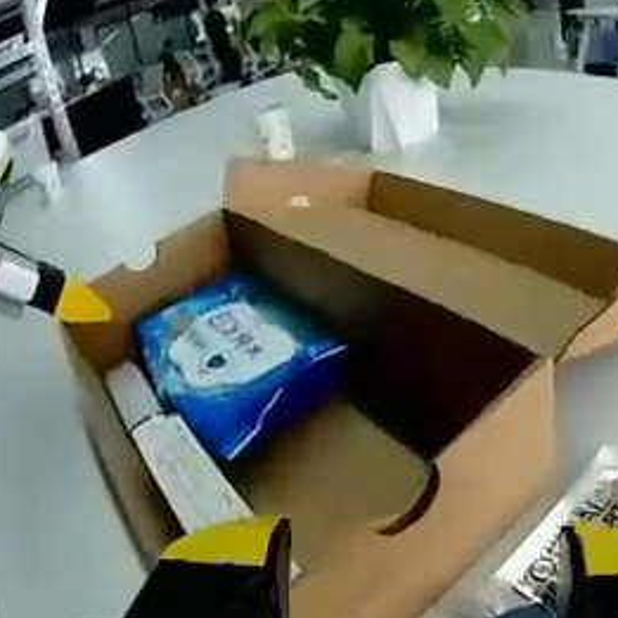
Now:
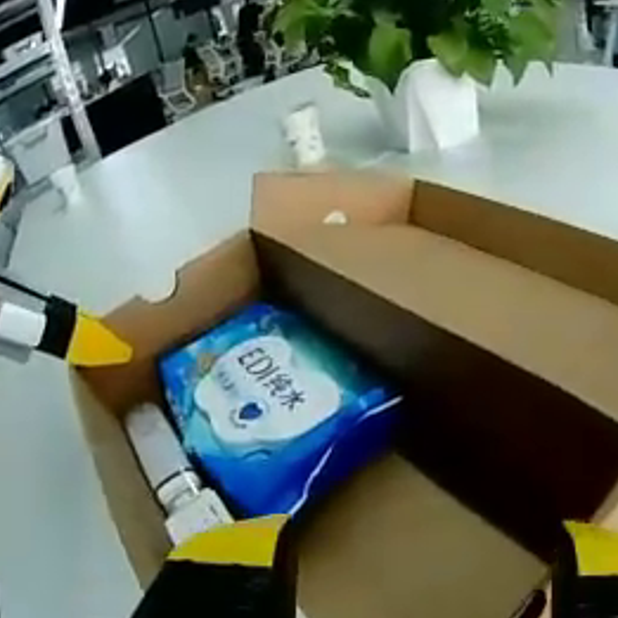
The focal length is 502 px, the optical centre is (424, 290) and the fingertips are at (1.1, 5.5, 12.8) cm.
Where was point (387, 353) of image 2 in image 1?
[338, 312]
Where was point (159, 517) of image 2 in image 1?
[133, 452]
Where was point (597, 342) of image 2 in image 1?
[527, 302]
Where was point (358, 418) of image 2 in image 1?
[308, 362]
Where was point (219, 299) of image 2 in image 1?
[193, 270]
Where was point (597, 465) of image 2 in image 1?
[502, 382]
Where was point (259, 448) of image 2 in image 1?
[222, 391]
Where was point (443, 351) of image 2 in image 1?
[387, 306]
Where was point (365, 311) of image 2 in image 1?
[322, 276]
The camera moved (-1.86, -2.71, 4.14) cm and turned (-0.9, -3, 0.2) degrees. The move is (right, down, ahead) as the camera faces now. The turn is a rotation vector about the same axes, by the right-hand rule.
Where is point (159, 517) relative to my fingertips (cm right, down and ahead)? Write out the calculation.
In image 1: (133, 452)
Lens distortion: too large to triangulate
Depth ~ 21.4 cm
Right of the camera ~ -13.7 cm
Down from the camera ~ 11.8 cm
From the fingertips = (right, down, depth) - fingertips = (-13.7, 11.8, 21.4) - (1.1, 5.5, 12.8) = (-14.8, 6.3, 8.6) cm
Would closing now pinch that exact spot? no
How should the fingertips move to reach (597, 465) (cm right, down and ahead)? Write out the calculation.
In image 1: (502, 382)
Lens distortion: too large to triangulate
Depth ~ 16.9 cm
Right of the camera ~ 6.4 cm
Down from the camera ~ 6.5 cm
From the fingertips = (right, down, depth) - fingertips = (6.4, 6.5, 16.9) - (1.1, 5.5, 12.8) = (5.3, 1.0, 4.1) cm
Would closing now pinch that exact spot? no
